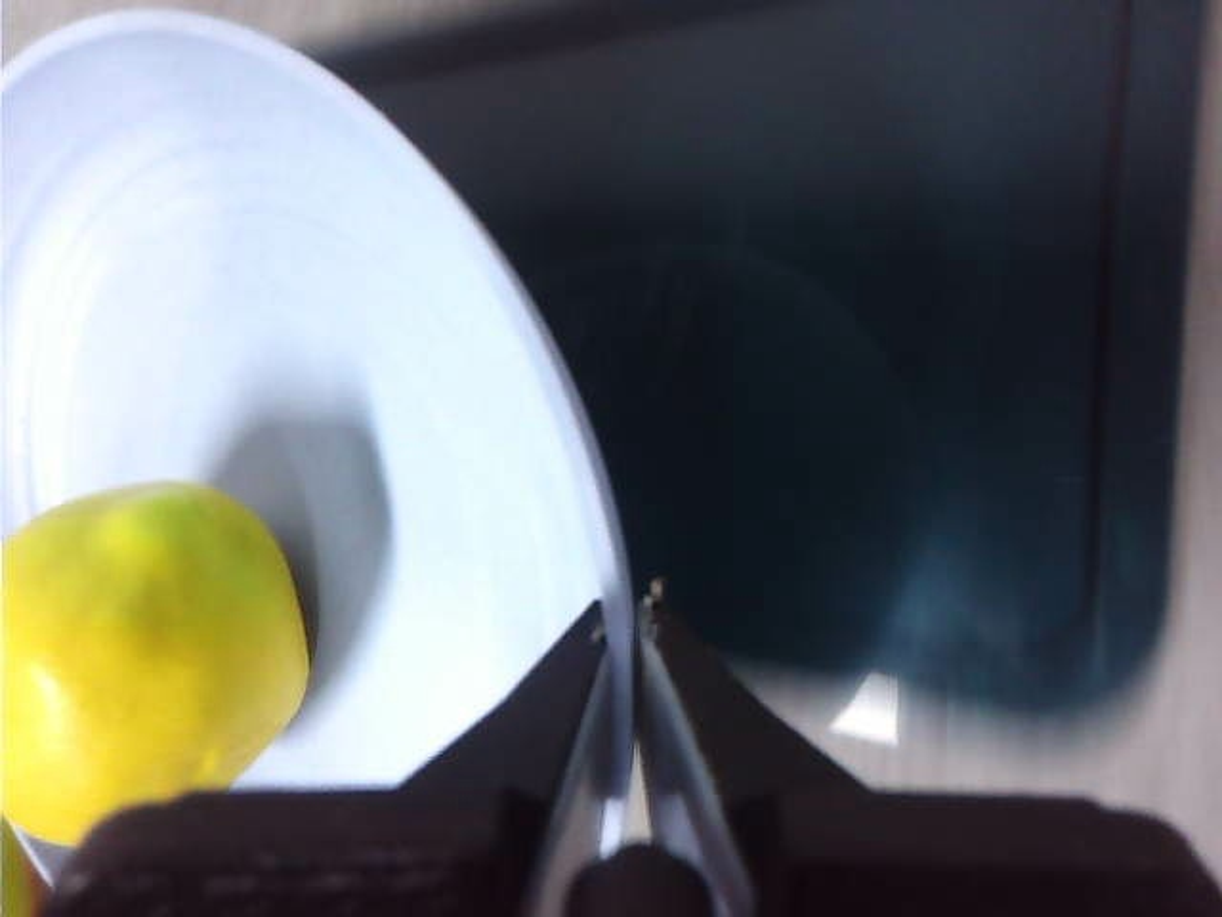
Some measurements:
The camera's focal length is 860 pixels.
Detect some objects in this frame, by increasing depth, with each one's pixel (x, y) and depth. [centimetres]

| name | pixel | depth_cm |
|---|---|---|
| yellow fruit | [153, 648] | 15.9 |
| black tray | [863, 316] | 19.2 |

